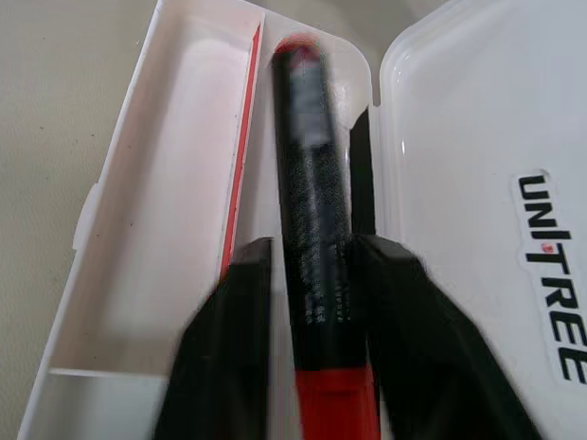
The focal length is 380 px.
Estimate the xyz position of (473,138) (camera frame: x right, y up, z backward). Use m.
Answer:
(0.063, 0.028, -0.131)

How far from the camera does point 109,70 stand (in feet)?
0.442

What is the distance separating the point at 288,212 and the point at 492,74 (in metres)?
0.094

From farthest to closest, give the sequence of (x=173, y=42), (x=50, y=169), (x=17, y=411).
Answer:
(x=173, y=42)
(x=50, y=169)
(x=17, y=411)

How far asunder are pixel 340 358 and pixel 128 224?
7.6cm

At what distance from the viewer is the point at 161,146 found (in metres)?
0.131

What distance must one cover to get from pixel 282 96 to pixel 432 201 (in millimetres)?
66

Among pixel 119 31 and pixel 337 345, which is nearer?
pixel 337 345

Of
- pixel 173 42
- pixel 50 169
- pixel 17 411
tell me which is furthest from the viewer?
pixel 173 42

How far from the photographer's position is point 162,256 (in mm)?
117

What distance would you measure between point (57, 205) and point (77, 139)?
0.024m

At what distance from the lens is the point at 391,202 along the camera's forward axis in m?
0.145

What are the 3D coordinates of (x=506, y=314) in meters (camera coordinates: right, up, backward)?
(0.061, -0.027, -0.108)

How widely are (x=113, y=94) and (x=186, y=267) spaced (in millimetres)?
69

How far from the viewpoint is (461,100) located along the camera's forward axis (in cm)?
14.0

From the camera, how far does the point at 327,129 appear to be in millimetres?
105

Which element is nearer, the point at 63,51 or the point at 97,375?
the point at 97,375

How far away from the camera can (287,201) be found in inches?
3.99

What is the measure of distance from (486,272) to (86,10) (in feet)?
0.561

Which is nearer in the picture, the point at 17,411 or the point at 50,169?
the point at 17,411

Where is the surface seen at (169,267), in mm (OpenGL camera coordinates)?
(-39, -15, -117)

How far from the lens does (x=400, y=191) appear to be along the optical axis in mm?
147

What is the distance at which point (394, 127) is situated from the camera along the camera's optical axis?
0.524 feet
